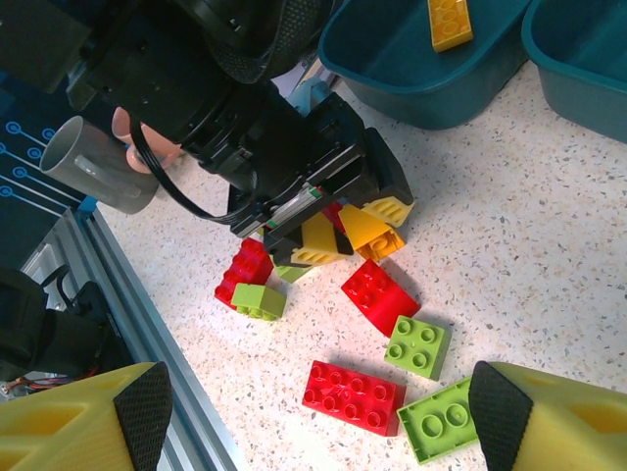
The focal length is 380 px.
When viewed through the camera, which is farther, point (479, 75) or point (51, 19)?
point (479, 75)

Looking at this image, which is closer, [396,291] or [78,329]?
[396,291]

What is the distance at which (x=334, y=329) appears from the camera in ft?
0.969

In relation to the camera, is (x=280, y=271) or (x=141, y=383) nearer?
(x=141, y=383)

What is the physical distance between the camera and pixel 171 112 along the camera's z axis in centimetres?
17.3

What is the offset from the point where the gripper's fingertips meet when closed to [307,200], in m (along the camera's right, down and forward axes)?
(-0.006, -0.056, 0.119)

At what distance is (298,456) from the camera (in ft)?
0.883

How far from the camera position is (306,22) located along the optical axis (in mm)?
145

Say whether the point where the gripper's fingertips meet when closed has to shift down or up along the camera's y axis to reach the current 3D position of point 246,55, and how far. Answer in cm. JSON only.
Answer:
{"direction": "up", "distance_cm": 11.1}

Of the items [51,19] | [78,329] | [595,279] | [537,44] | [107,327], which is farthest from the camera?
[107,327]

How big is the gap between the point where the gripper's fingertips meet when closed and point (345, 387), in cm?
17.3

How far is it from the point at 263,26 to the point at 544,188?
21.1 centimetres

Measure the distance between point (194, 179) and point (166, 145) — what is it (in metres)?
0.054

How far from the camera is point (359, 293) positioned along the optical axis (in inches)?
10.85

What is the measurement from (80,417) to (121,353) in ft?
1.274

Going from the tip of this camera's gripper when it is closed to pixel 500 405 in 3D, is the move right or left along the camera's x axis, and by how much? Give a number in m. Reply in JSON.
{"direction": "right", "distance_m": 0.037}

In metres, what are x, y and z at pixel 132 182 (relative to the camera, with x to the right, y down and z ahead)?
(-0.230, -0.072, 0.482)

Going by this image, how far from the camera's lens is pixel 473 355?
0.782ft

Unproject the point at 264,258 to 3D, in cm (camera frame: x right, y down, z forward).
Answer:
(-4.5, 1.7, 34.0)

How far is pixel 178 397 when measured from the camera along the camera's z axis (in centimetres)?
35.2

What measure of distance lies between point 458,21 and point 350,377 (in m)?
0.304

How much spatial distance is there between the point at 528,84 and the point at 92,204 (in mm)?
649

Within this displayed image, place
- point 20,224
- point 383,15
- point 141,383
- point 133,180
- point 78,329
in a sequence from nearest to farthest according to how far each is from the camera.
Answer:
point 141,383, point 383,15, point 78,329, point 133,180, point 20,224

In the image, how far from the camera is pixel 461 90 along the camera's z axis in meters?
0.265

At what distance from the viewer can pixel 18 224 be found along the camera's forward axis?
24.06 inches

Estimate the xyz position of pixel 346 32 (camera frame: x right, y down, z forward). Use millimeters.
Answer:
(30, -195, 359)

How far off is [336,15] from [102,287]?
41.6cm
